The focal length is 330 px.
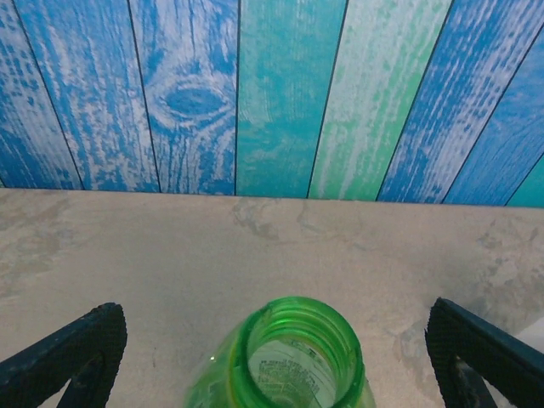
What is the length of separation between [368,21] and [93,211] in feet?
1.136

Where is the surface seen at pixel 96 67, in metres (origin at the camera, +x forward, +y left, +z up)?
(0.318, 0.172, 0.133)

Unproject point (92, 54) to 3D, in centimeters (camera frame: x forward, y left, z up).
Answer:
(31.0, 17.1, 14.1)

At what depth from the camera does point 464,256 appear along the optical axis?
37.4cm

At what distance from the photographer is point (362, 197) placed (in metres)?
0.447

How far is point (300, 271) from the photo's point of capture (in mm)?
340

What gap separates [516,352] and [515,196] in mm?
489

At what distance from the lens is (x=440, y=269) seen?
0.358 m

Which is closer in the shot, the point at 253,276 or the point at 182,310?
the point at 182,310

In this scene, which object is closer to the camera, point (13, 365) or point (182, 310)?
point (13, 365)

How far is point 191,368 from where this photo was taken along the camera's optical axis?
0.265 m

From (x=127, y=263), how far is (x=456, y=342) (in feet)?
1.030

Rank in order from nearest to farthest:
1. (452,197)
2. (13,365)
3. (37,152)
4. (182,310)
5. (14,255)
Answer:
(13,365), (182,310), (14,255), (37,152), (452,197)

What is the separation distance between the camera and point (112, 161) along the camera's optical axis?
391 mm

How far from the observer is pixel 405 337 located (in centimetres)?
29.9

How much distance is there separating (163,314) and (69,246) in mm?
131

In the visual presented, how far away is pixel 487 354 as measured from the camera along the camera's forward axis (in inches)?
2.71

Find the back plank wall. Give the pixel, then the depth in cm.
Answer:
[280,93], 34.5 cm
